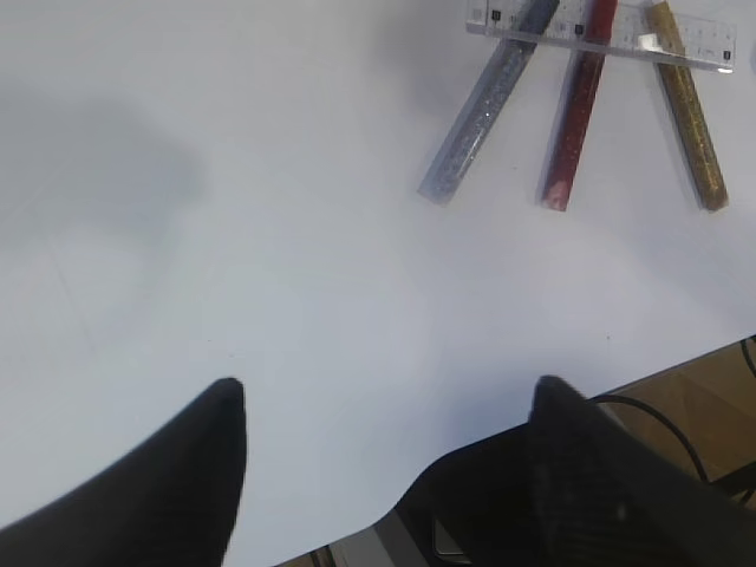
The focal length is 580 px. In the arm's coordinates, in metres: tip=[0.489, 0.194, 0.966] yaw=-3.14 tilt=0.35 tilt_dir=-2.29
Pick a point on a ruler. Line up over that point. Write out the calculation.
Ruler: pixel (706, 40)
Going straight down, the gripper lands at: (296, 285)
Offset right in the picture ≈ 0.243 m
Offset up in the picture ≈ 0.144 m
Picture right, in the arm's axes = (cos(yaw), sin(yaw)) = (cos(-3.14), sin(-3.14)) = (-1.000, -0.002)
Picture up, in the arm's axes = (-sin(yaw), cos(yaw)) = (0.002, -1.000)
Move = offset right · picture right + offset up · picture up = 0.243 · (-1.000, -0.002) + 0.144 · (0.002, -1.000) = (-0.243, -0.144) m
Target = tip + move = (0.489, 0.194) + (-0.243, -0.144) = (0.246, 0.050) m
Distance to move = √((-0.243)² + (-0.144)²) = 0.282 m
Lined up before moving (within 0.02 m)? 0.282 ≥ 0.02, so no
